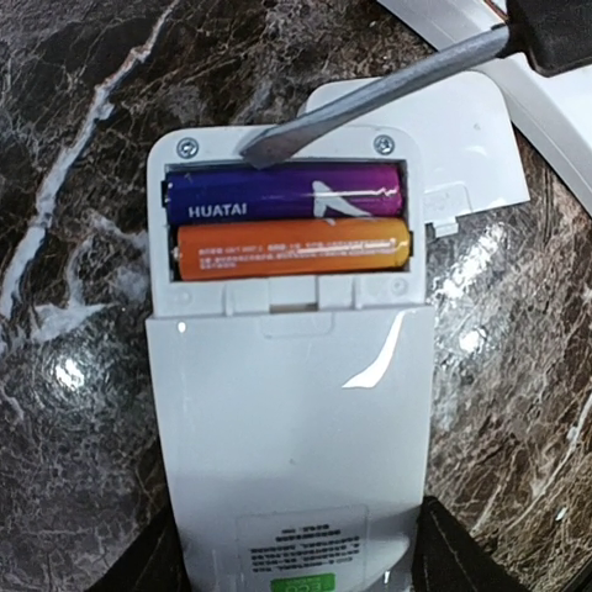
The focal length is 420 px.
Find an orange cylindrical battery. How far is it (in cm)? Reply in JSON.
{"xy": [285, 247], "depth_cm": 7.4}
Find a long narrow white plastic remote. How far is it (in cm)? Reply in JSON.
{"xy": [581, 116], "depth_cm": 8.5}
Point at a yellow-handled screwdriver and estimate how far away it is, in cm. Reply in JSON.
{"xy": [565, 36], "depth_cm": 3.7}
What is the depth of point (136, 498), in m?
0.094
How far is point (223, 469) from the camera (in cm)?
7.7
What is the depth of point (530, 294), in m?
0.107
